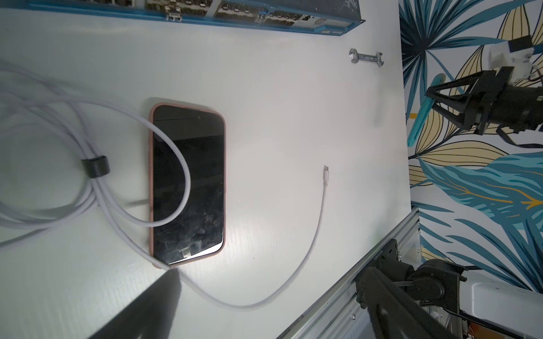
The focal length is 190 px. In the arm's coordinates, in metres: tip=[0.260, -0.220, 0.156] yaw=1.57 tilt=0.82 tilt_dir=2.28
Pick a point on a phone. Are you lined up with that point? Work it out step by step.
Phone: pixel (189, 239)
Where the gripper would land if lowered vertically: (191, 223)
Offset right in the picture ≈ -0.002 m
Offset up in the picture ≈ -0.015 m
Picture right, in the arm's axes = (cos(yaw), sin(yaw)) = (cos(1.57), sin(1.57)) = (0.001, 1.000)
Picture up, in the arm's axes = (-sin(yaw), cos(yaw)) = (-1.000, 0.001)
Move = offset right × picture right + offset up × picture up = -0.002 × (0.001, 1.000) + (-0.015) × (-1.000, 0.001) = (0.015, -0.002) m
Target = tip + move = (0.260, -0.220) + (0.015, -0.002) = (0.275, -0.222) m
Distance to move = √(0.015² + (-0.002)²) = 0.015 m
Lined up (within 0.02 m)? 0.015 < 0.02, so yes
